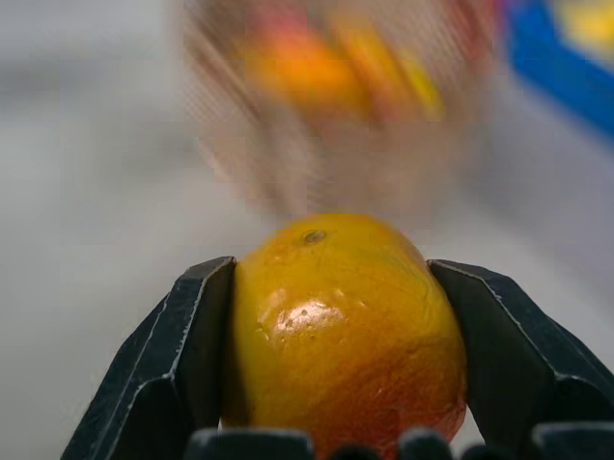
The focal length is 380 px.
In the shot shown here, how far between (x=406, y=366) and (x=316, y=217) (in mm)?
45

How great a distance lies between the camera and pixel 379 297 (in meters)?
0.075

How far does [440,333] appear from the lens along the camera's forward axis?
7.5 centimetres

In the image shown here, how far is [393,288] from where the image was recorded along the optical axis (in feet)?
0.251

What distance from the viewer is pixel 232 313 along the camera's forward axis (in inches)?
3.27

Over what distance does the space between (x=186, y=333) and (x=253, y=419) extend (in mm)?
22

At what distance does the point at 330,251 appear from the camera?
8.3 cm

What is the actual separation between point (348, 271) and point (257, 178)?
160 millimetres

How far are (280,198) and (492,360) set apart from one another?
0.170 metres

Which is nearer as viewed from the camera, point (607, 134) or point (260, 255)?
point (260, 255)

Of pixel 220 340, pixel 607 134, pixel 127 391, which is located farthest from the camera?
pixel 607 134

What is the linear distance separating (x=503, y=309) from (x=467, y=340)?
0.014 m

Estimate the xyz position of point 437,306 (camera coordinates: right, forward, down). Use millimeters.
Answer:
(27, 79, 16)

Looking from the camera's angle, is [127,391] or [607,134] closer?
[127,391]

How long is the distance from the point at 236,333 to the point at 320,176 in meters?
0.140

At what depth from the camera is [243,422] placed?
0.072m

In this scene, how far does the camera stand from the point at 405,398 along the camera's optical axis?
0.071 meters

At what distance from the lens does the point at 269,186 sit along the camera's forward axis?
0.739ft

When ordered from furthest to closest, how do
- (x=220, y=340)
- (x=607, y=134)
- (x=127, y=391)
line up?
(x=607, y=134) → (x=220, y=340) → (x=127, y=391)

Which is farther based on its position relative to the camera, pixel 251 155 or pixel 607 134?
pixel 607 134

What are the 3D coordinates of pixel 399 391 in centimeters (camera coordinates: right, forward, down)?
(1.7, 7.0, 3.0)

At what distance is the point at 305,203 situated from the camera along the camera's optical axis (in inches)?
8.73

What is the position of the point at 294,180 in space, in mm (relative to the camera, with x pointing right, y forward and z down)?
(-7, 211, -27)
